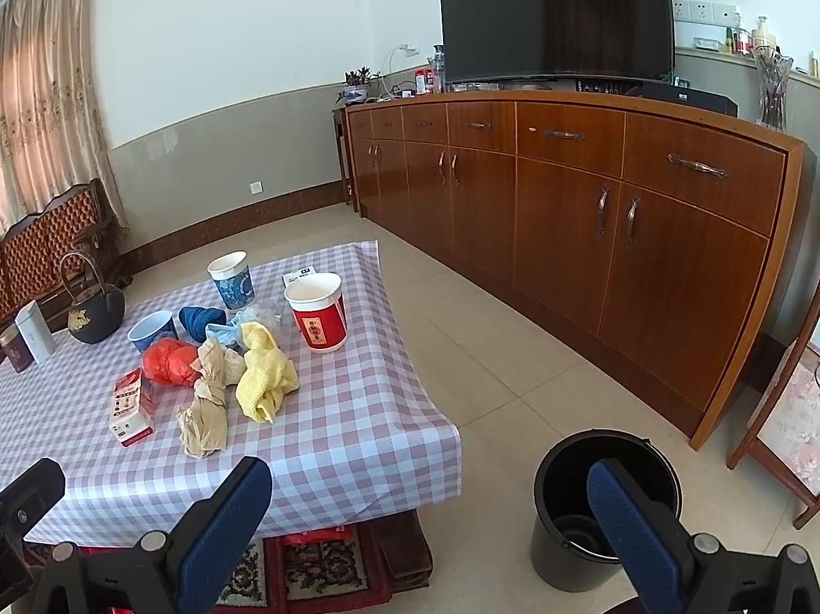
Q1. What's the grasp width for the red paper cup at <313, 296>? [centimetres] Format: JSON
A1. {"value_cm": 5.8}

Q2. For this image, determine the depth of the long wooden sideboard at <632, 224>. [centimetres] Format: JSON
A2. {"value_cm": 75.0}

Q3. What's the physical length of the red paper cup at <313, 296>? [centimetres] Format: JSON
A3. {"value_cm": 9.5}

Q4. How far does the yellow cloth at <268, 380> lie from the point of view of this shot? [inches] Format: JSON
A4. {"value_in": 13.6}

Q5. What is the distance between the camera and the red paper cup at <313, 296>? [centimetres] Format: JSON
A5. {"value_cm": 41.2}

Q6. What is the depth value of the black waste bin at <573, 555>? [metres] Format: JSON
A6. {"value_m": 0.440}

